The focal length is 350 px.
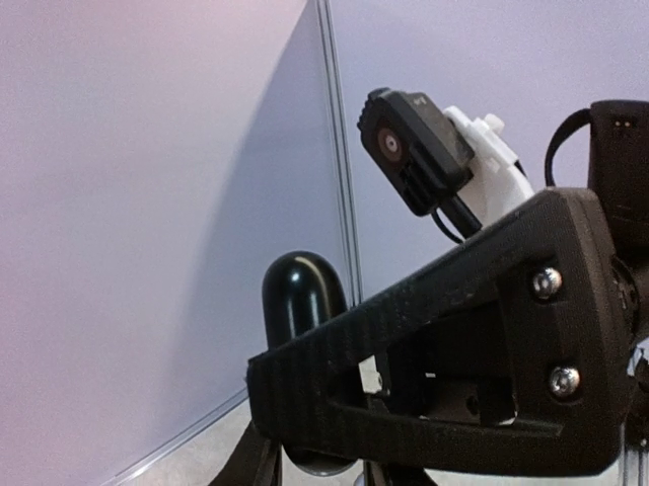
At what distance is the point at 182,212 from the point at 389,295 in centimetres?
56.7

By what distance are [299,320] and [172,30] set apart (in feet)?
2.031

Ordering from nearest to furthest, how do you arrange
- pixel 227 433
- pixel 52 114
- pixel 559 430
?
pixel 559 430 < pixel 52 114 < pixel 227 433

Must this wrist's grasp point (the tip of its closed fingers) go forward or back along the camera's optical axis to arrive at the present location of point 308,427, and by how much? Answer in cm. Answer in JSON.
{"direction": "back", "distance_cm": 3.0}

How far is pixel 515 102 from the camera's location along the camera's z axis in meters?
0.597

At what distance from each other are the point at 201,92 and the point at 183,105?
0.156 ft

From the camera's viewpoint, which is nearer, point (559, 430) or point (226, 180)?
point (559, 430)

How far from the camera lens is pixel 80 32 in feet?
1.219

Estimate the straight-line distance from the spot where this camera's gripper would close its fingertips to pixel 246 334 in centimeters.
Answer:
65.4

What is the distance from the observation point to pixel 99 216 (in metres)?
0.451

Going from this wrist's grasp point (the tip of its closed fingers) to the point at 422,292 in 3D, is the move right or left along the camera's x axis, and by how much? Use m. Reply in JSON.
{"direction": "right", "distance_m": 0.019}

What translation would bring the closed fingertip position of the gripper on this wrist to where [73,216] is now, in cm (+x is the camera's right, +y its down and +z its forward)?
(-36.4, -8.5, 32.5)

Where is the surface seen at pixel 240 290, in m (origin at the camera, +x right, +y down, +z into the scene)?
(-0.164, 0.105, 0.686)

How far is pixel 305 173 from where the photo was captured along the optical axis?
0.815 m

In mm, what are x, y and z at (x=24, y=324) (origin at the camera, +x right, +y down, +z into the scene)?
(-427, 124, 359)

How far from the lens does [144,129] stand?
0.492 meters

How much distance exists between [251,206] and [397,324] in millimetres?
656

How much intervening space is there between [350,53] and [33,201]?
2.526ft

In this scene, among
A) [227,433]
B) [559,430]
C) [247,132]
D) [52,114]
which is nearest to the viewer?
[559,430]

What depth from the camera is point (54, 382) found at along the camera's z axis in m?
0.391

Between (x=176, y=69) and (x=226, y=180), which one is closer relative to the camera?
(x=176, y=69)

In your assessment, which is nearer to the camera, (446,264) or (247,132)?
(446,264)

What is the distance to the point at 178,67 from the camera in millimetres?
522

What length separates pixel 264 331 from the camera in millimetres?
746

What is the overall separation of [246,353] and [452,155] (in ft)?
2.239

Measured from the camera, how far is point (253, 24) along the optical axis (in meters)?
0.632

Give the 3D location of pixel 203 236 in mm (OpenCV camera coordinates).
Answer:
(-216, -4, 607)
